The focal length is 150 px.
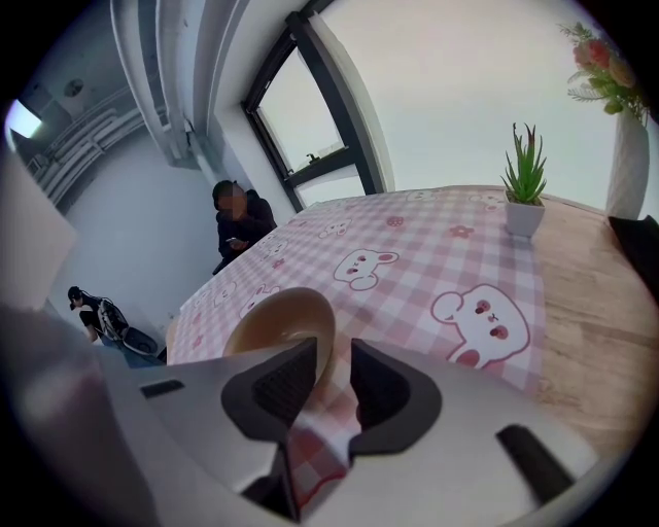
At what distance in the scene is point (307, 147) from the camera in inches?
39.66

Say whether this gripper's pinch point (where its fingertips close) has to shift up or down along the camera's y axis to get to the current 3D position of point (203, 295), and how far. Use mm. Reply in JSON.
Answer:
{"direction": "down", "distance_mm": 56}

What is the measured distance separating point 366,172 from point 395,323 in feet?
2.678

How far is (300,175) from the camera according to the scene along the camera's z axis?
120.2 centimetres

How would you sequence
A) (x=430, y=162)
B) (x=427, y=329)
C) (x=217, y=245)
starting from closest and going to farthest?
(x=427, y=329) < (x=430, y=162) < (x=217, y=245)

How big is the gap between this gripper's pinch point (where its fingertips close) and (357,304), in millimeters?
75

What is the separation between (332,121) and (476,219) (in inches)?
38.02

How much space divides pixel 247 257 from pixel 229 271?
3.23 inches

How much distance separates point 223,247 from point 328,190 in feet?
3.197

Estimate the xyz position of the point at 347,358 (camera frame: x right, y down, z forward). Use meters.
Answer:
(0.013, 0.088, 0.128)

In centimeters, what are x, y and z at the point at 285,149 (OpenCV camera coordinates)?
(-42.3, -99.7, 116.4)

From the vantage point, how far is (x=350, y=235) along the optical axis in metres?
0.311

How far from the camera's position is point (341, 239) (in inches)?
12.41

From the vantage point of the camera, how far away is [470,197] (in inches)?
9.69

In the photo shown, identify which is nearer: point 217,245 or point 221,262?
point 221,262

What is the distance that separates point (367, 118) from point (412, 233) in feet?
2.542

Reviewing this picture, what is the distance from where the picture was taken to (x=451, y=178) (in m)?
0.555

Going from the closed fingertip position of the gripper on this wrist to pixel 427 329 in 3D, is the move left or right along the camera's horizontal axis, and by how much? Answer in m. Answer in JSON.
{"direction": "right", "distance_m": 0.089}

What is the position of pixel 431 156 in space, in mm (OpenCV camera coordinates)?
(446, -479, 555)

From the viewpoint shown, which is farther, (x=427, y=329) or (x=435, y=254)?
(x=435, y=254)

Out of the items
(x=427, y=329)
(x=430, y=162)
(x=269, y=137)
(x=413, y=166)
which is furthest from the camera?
(x=269, y=137)

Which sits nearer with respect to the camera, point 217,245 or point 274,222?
point 274,222

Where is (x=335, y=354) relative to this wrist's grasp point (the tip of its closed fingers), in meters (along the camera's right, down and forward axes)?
(0.008, 0.036, 0.031)

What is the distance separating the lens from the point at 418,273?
17.0 cm

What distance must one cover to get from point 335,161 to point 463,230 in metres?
0.929

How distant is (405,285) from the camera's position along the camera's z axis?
16.5cm

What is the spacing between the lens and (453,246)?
0.575 ft
